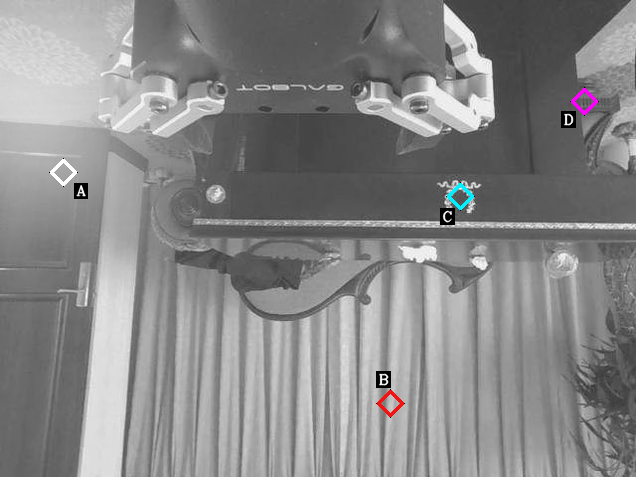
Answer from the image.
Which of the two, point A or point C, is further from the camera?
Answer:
point A
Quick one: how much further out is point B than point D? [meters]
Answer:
~1.20 meters
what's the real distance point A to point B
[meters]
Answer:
~2.54 meters
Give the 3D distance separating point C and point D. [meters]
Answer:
~1.13 meters
